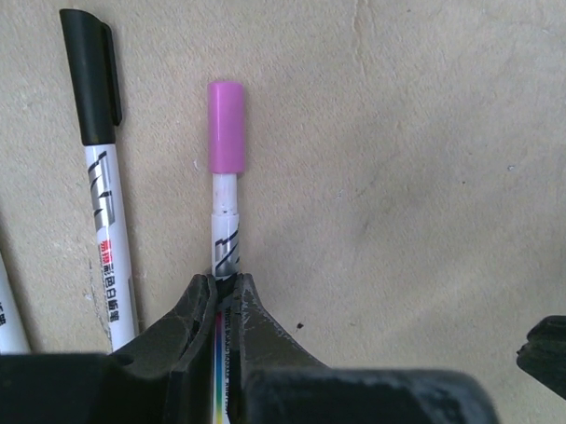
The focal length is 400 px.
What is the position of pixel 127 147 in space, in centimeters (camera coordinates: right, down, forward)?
(-5.5, -2.3, 13.7)

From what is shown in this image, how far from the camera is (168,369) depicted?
2.49 inches

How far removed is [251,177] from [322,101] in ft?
0.124

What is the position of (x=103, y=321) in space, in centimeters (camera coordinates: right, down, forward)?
(-6.8, 4.2, 14.6)

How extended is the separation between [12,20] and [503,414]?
25.5cm

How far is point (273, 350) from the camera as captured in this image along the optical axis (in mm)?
79

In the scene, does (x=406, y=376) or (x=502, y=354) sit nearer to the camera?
(x=406, y=376)

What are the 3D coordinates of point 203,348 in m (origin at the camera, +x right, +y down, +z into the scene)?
(-0.017, 0.029, 0.084)

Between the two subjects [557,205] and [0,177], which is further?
[557,205]

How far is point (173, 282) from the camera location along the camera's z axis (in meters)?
0.149

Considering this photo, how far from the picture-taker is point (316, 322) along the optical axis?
0.538ft

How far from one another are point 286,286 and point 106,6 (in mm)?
118

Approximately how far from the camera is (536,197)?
174mm

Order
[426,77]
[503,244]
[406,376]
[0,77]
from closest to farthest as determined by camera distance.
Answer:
[406,376] < [0,77] < [426,77] < [503,244]

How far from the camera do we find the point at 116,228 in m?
0.132

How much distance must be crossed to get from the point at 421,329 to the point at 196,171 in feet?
0.375

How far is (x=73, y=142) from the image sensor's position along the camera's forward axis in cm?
13.3

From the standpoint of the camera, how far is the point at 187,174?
143 millimetres

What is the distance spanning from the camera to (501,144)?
6.54 inches

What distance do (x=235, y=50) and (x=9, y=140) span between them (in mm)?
83

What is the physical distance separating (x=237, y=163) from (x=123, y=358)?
8.0 centimetres

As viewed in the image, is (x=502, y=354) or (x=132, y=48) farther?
(x=502, y=354)

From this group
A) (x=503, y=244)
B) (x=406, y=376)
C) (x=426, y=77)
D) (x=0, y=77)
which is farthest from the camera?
(x=503, y=244)
